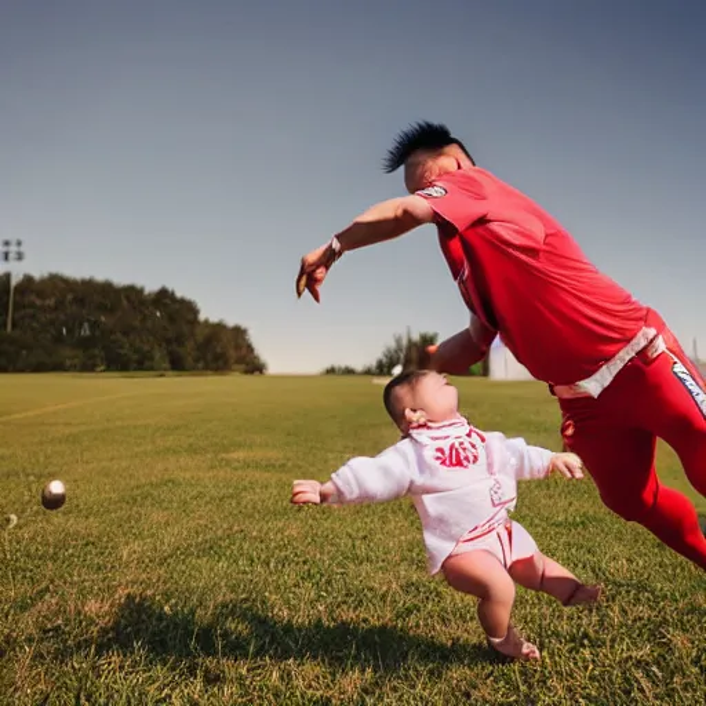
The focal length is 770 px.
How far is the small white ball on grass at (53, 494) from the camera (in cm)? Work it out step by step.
Opposite edges: (53, 479), (53, 510)
True size: about 23.1 cm
Size in the image = 510 - 479 = 31 px
Depth = focal length * true size / size in the image = 770 * 23.1 / 31 = 573.8 cm
